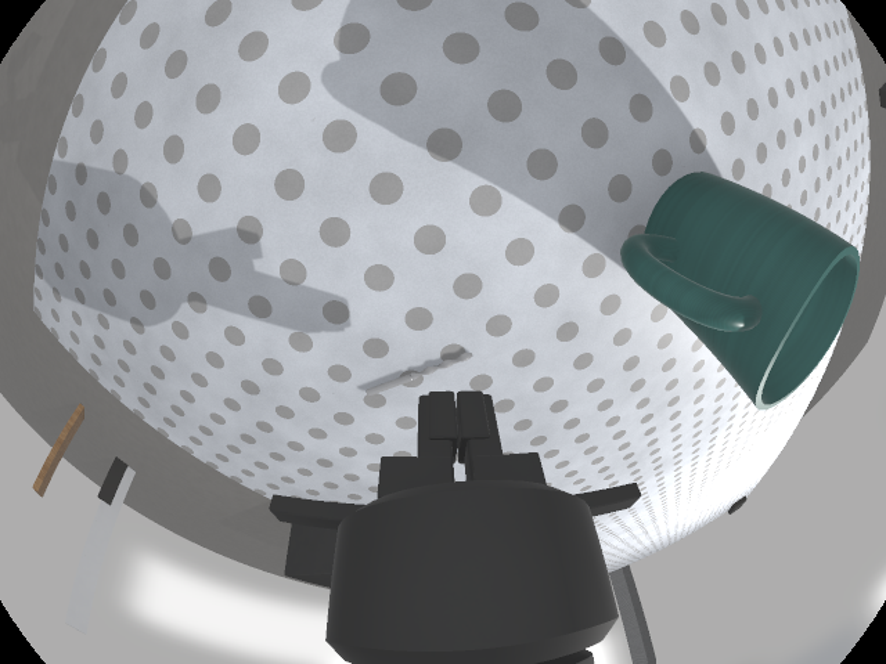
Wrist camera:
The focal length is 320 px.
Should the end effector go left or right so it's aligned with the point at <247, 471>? left
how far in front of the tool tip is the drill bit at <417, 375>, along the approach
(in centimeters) about 3.1 cm
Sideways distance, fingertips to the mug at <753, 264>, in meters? right: 0.091 m
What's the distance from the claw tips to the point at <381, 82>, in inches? about 4.7 in
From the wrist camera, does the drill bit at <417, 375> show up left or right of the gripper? left
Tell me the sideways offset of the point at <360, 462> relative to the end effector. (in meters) left: 0.059 m
